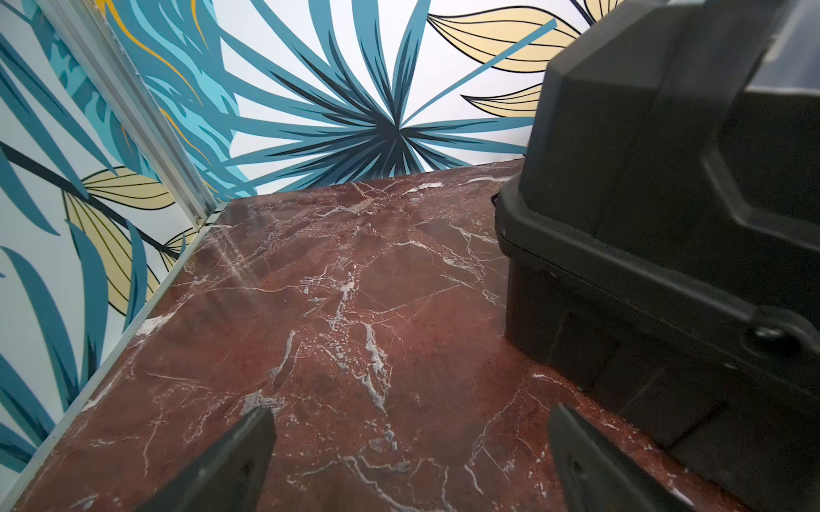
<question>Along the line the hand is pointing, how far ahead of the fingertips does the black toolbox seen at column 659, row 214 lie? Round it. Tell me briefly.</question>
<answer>3 cm along the approach axis.</answer>
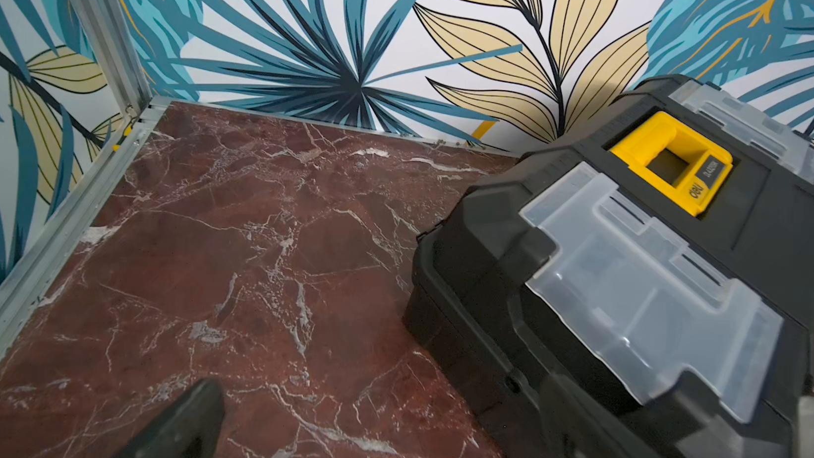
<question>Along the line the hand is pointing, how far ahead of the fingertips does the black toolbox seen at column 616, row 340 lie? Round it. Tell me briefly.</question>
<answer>5 cm along the approach axis.</answer>
